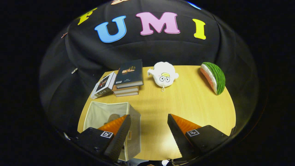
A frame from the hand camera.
the table located at (184, 101) camera distance ... 38.2 cm
farther from camera (pixel (119, 68) vs pixel (168, 92)) ... Pixel (119, 68)
pixel (166, 85) distance to camera ... 44.6 cm
spatial distance pixel (118, 47) to the table located at (184, 101) ... 73.1 cm
range to pixel (163, 85) ... 44.4 cm
pixel (112, 87) camera distance ... 42.4 cm
distance between pixel (163, 85) and pixel (112, 87) ... 31.1 cm
depth at pixel (113, 46) ... 56.3 cm
